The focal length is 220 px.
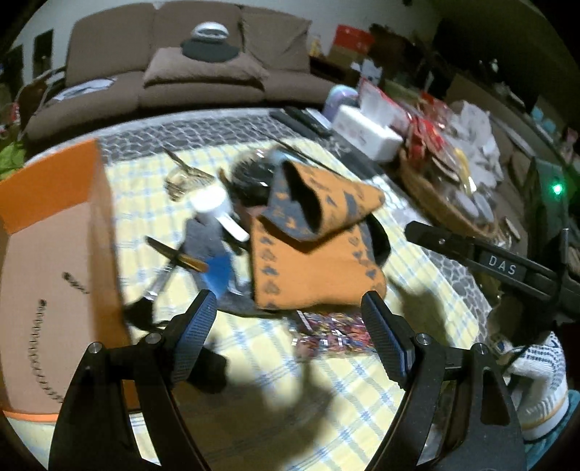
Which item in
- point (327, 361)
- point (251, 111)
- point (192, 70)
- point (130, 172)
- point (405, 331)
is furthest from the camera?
point (192, 70)

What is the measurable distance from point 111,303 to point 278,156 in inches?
12.76

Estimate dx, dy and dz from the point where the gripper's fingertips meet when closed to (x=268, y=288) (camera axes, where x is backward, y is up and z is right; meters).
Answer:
(-0.057, -0.012, -0.017)

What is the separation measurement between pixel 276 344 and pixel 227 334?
0.048 m

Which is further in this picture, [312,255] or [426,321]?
[426,321]

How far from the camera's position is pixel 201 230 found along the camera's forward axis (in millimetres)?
231

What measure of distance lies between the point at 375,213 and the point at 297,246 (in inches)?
8.31

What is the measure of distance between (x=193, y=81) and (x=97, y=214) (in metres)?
0.882

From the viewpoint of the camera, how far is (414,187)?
1.380ft

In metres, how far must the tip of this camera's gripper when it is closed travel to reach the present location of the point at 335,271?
0.088

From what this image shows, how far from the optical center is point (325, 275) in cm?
20.3

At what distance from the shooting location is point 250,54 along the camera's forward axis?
112.4 cm

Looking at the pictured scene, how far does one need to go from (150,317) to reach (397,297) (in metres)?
0.294

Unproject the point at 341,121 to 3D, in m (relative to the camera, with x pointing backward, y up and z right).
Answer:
(-0.518, 0.292, 0.137)

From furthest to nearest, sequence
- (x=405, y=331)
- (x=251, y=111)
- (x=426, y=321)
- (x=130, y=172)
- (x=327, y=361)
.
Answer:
(x=251, y=111)
(x=130, y=172)
(x=426, y=321)
(x=327, y=361)
(x=405, y=331)

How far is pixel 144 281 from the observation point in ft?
0.633

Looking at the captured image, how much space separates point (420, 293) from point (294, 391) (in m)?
0.228

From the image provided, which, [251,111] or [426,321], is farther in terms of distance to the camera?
[251,111]

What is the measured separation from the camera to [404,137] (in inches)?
19.43

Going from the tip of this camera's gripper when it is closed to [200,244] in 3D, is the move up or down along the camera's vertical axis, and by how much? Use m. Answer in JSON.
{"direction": "up", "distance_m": 0.024}

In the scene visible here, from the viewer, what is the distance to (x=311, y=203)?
0.233 m

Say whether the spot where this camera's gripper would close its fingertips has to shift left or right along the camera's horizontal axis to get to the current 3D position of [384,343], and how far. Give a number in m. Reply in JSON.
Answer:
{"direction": "right", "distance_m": 0.041}

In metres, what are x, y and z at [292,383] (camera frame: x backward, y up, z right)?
(-0.173, -0.138, 0.004)

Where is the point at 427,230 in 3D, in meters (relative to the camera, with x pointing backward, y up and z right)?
(-0.155, 0.003, 0.112)

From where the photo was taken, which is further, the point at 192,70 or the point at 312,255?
the point at 192,70

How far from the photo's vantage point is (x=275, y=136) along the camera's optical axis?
0.483 m

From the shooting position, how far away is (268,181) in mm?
261
